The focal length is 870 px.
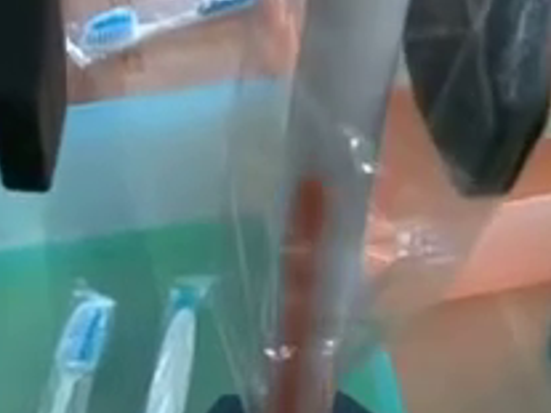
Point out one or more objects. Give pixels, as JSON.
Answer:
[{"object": "wrapped orange toothbrush", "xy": [342, 115]}]

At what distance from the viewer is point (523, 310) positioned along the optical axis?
1.137ft

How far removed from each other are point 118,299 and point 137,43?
0.502 feet

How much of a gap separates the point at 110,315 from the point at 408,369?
0.389 ft

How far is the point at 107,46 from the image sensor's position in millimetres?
438

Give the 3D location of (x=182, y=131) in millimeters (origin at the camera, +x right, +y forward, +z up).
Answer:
(-37, 342, 29)

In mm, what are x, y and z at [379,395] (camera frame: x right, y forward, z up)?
(34, 287, -63)

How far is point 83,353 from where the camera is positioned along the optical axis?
0.327 m

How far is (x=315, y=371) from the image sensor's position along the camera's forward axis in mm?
87

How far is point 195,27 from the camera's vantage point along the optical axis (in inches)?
17.73

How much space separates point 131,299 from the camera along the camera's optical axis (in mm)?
347

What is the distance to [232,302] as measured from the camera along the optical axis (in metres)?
0.346

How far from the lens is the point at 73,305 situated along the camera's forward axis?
34.2cm
